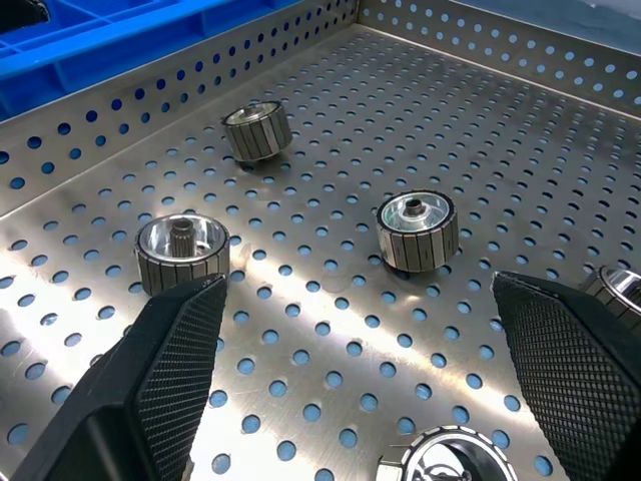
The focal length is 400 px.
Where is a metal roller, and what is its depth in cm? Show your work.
Pixel: (181, 248)
Opposite edges: (138, 261), (228, 236)
Apparent size = sqrt((228 - 138)^2 + (261 - 236)^2) = 93 px
True size ≈ 3.8 cm
Distance = focal length * true size / apparent size = 400 * 3.8 / 93 = 16.3 cm
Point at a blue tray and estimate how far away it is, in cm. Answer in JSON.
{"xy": [92, 40], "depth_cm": 20.2}
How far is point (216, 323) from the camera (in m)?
0.095
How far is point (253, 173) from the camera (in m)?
0.244
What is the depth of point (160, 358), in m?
0.064
